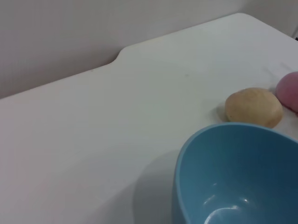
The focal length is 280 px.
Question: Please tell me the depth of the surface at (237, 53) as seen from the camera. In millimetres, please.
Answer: 514 mm

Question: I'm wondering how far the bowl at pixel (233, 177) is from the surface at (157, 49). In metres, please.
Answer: 0.265 m

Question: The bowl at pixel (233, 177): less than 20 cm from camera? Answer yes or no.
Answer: no

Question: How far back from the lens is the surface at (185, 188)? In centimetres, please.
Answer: 24.0 cm

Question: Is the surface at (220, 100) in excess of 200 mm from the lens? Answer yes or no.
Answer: yes

